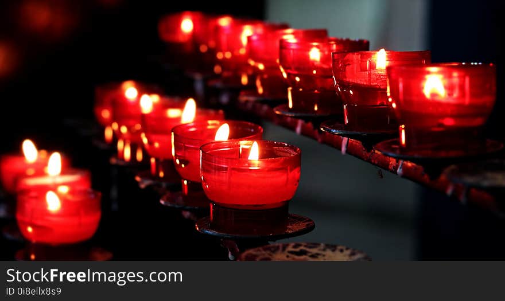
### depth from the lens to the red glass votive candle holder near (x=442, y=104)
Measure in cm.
73.2 cm

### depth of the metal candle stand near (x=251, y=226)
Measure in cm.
78.6 cm

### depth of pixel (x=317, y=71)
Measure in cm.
90.4 cm

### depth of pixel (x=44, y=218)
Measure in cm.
102.7 cm

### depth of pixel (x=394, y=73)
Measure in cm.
74.3 cm

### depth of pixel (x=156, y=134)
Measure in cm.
98.1 cm

